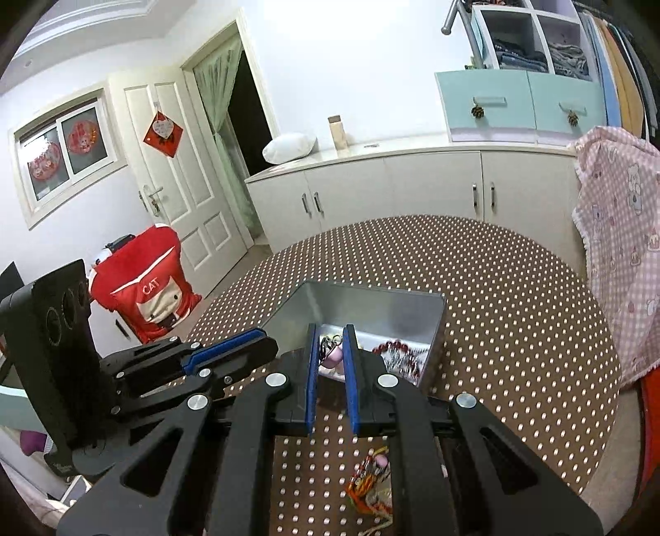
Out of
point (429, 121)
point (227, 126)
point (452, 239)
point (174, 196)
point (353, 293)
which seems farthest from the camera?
point (227, 126)

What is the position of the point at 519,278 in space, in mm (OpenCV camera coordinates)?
(236, 13, 253)

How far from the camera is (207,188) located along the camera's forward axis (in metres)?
1.93

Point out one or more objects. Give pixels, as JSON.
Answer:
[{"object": "orange braided bracelet", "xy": [367, 480]}, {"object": "dark key ring", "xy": [330, 353]}]

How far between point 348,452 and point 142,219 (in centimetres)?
186.3

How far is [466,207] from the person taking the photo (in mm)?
841

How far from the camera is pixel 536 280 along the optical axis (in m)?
0.24

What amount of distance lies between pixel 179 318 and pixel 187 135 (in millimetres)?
1612

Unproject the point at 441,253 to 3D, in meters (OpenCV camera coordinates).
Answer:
(0.164, -0.023, 0.349)

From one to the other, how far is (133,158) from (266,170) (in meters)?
1.00

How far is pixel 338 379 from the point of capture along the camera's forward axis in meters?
0.15

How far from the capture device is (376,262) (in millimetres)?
374

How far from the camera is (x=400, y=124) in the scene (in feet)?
3.82

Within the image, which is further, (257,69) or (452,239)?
(257,69)

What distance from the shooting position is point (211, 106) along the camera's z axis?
174.6 centimetres

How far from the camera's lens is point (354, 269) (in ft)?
1.23

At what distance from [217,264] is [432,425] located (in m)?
2.22

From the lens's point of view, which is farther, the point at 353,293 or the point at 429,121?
the point at 429,121
